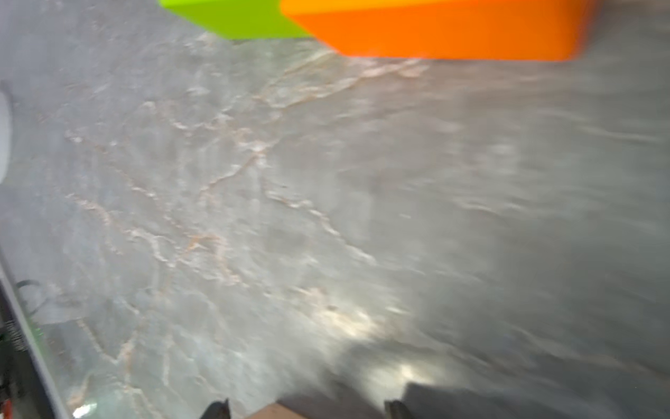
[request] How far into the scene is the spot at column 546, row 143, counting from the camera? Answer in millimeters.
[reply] 82 mm
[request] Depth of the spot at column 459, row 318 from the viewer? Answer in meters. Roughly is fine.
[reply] 0.09 m
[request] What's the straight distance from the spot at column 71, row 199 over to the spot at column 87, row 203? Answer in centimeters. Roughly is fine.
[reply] 3 cm
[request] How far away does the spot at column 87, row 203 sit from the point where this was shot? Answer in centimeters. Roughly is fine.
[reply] 21 cm
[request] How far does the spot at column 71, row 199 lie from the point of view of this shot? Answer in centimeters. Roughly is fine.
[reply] 23 cm
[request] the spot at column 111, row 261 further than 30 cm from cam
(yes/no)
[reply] no
